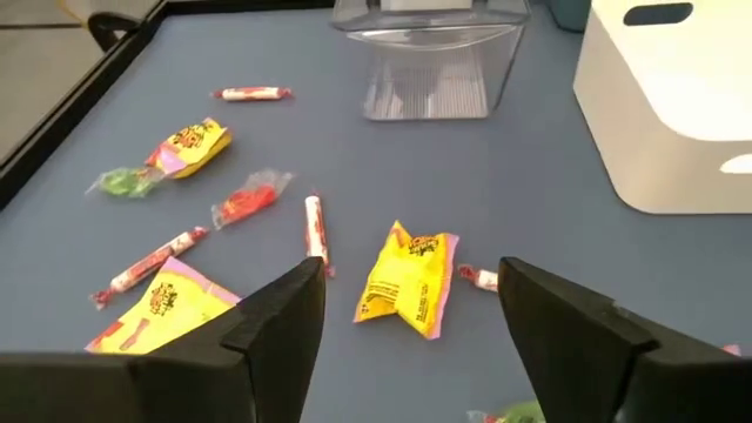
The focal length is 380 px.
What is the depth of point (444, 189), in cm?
32.0
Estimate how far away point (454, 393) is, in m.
0.224
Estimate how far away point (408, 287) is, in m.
0.242
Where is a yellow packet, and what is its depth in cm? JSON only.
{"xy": [409, 280], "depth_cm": 24.5}
